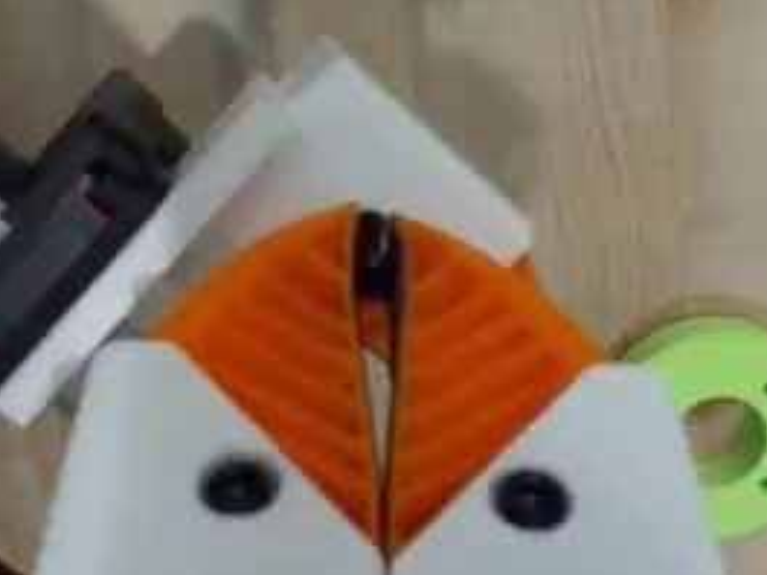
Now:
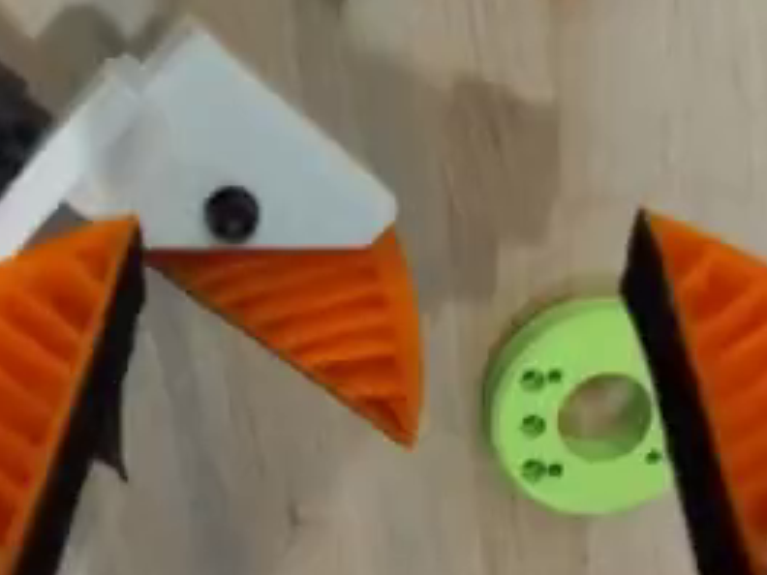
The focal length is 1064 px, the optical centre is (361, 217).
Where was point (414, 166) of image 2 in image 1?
[529, 185]
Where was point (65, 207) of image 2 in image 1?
[211, 228]
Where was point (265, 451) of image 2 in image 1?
hidden
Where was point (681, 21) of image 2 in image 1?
out of view
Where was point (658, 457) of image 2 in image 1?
out of view
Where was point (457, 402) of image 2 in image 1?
hidden
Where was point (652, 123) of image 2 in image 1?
out of view
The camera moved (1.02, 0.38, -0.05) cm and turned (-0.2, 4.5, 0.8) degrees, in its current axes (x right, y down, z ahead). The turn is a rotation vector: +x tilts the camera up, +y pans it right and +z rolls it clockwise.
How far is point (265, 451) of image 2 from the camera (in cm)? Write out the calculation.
In image 1: hidden, so can't triangulate
Depth by eye: about 41.5 cm
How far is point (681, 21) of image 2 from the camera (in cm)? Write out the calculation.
In image 1: out of view, so can't triangulate
Depth by eye: about 38.5 cm
